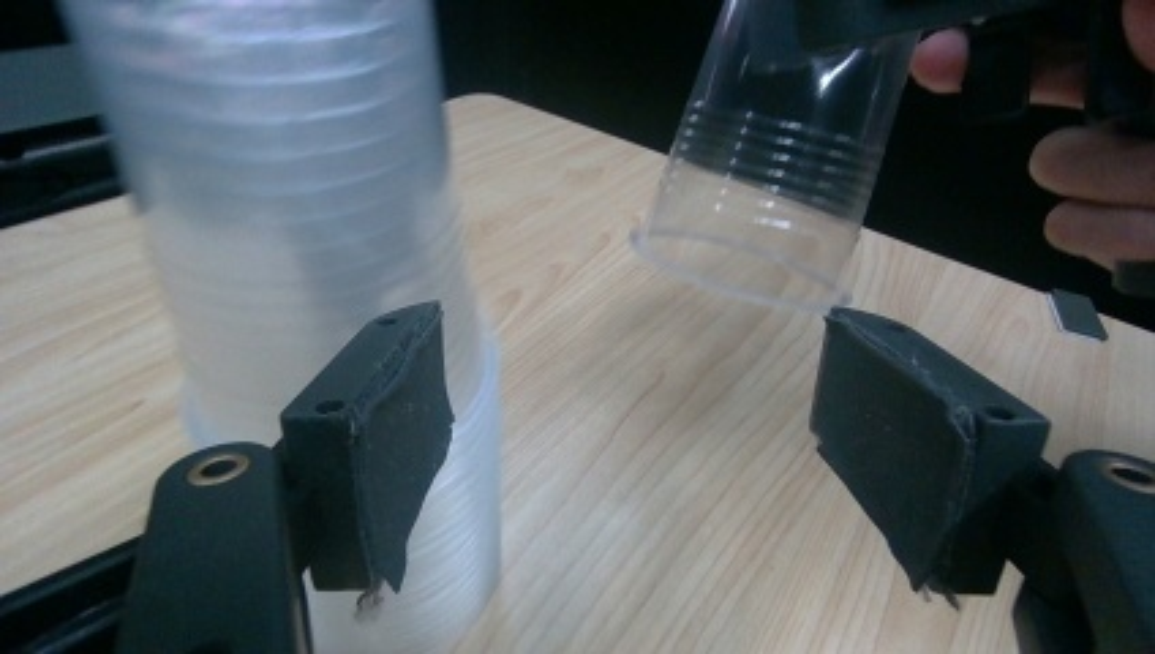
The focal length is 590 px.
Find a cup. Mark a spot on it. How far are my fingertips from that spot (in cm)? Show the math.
Where the fingertips would meet: pixel (628, 366), depth ~ 11.4 cm
Cup: pixel (753, 224), depth ~ 15.2 cm
Forward = object depth - fingertip depth = 15.2 - 11.4 = 3.8 cm
Right of the fingertips ~ 3.6 cm
Down from the fingertips ~ -3.4 cm
Total distance = sqrt(forward**2 + right**2 + down**2) = sqrt(3.8**2 + 3.6**2 + (-3.4)**2) = 6.2 cm
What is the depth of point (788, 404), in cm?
27.1
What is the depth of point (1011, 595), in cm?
20.6
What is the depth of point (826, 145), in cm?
14.6
